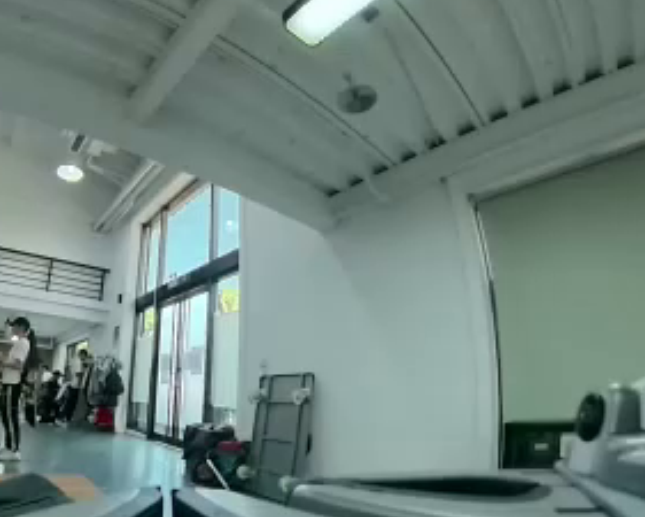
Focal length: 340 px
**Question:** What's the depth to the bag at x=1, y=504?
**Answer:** 0.52 m.

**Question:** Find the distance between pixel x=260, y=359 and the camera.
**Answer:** 3.57 m.

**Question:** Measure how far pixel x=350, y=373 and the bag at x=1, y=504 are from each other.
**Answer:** 2.70 m.

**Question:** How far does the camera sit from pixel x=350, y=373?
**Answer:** 2.97 m.

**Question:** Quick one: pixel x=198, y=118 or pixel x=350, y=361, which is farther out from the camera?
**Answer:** Pixel x=350, y=361.

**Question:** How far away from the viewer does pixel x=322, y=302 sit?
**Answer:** 3.36 m.

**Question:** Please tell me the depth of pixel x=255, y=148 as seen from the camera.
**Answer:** 2.64 m.

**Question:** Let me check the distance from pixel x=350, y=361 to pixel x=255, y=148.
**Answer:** 1.89 m.

